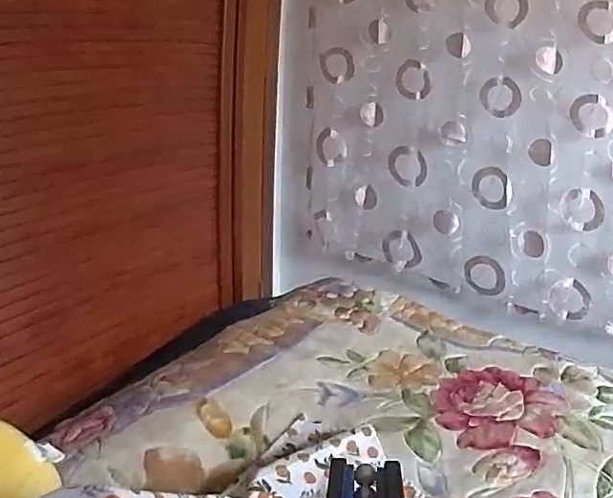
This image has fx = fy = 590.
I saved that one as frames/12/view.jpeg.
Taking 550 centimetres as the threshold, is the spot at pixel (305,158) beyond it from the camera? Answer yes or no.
no

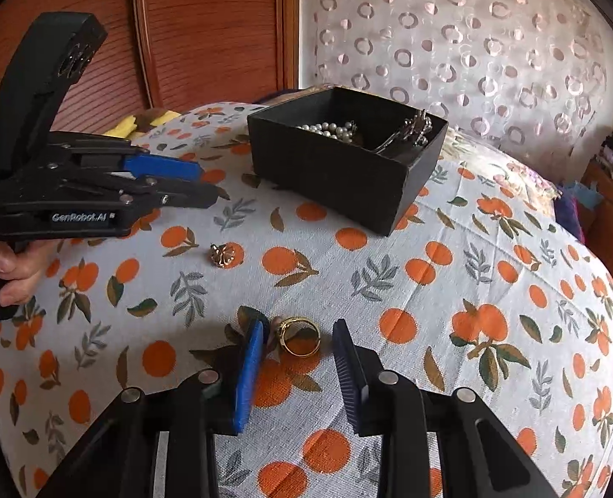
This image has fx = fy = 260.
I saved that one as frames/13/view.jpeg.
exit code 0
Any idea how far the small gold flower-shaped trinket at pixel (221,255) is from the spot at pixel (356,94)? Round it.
21 centimetres

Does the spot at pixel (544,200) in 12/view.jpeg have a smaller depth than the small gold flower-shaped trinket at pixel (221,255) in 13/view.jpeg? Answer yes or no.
no

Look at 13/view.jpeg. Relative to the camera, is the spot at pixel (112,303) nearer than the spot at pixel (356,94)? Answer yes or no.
yes

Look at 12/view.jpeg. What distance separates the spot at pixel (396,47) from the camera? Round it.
206 centimetres

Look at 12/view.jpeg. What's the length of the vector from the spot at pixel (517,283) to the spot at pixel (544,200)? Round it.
32 centimetres

